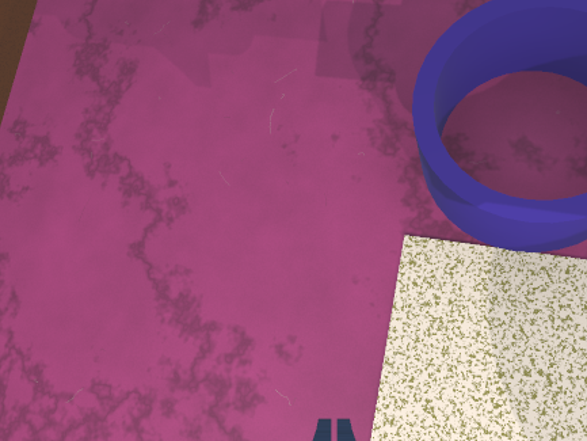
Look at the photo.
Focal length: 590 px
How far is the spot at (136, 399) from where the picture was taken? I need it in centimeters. 27.5 cm
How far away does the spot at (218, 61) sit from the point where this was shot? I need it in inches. 12.3 in
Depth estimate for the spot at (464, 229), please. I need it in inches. 9.8 in
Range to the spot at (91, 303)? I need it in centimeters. 29.5 cm
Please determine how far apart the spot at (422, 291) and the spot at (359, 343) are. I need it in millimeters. 35 mm
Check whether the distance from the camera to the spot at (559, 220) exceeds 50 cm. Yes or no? No
